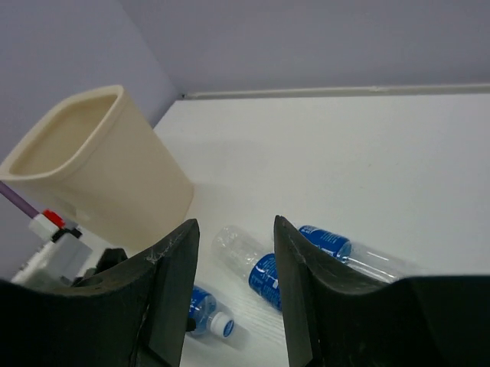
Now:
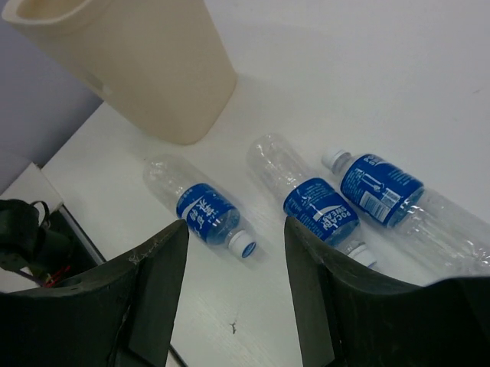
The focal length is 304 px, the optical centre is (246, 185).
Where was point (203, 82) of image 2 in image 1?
[165, 196]
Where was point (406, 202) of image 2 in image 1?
[338, 255]
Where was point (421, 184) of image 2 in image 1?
[347, 240]
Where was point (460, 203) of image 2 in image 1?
[380, 248]
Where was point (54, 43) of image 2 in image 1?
[45, 190]
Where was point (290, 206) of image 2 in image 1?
[253, 281]
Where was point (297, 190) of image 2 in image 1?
[256, 267]
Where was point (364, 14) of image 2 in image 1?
[280, 124]
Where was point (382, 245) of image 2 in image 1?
hidden
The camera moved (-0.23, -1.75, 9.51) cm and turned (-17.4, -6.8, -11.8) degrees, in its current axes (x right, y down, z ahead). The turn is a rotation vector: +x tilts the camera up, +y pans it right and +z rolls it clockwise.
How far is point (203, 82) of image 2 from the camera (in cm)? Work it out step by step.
Same point in image 1: (165, 196)
Lens distortion: small
With the camera's turn undone = (165, 196) rotated by (17.4, 6.8, 11.8) degrees = (209, 89)
Disparity in y = 89 - 82 = 7 px, too small to triangulate
Estimated depth ~ 47.8 cm
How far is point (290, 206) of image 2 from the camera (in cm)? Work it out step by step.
Same point in image 1: (253, 281)
Lens distortion: small
With the camera's turn undone = (253, 281) rotated by (17.4, 6.8, 11.8) degrees = (278, 190)
Disparity in y = 190 - 206 = -16 px
Pixels from centre = 190 - 185 = 5 px
Depth = (focal length * move down - pixels from centre * move ahead) / disparity = (304 * (-1.75) - 5 * 9.51) / (-16) = (-532 - 47.55) / (-16) = -579.55 / (-16) = 36.2 cm
